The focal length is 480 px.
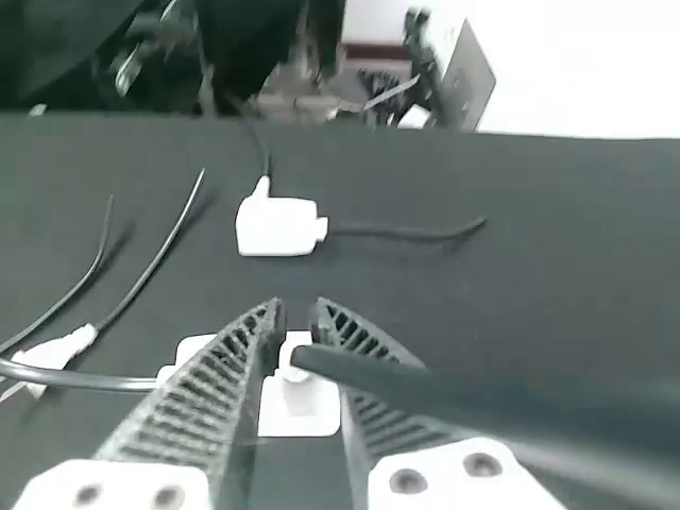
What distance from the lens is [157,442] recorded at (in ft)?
0.274

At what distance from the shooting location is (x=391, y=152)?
1.273 feet

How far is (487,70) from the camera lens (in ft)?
3.733

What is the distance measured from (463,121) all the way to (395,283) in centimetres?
106.8

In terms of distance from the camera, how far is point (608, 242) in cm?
34.4

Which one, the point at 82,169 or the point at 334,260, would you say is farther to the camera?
the point at 82,169

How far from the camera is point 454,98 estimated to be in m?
1.310

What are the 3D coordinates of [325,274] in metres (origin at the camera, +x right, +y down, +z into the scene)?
(-0.005, 0.018, 0.313)

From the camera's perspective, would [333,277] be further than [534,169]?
No

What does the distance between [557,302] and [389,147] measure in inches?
6.78

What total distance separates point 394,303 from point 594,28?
2.632 ft

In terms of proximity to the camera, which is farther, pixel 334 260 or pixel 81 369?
pixel 334 260

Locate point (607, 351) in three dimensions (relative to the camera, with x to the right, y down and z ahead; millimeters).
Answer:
(165, 63, 293)

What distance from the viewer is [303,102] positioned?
1521 millimetres

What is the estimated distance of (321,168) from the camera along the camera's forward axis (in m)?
0.372

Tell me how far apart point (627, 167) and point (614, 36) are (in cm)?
56.3

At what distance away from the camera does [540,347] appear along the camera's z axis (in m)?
0.291
